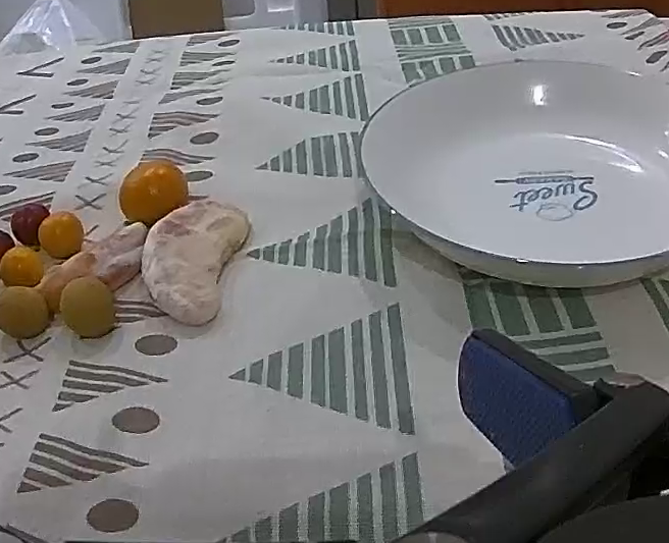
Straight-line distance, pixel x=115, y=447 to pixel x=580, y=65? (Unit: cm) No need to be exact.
34 cm
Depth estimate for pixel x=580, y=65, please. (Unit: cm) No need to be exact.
43 cm
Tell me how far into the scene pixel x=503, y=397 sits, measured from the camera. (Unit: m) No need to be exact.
0.12 m
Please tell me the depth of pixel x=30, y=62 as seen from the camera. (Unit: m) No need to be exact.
0.64 m
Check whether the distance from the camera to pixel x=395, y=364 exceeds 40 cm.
no
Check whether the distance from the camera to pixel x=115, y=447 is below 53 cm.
yes
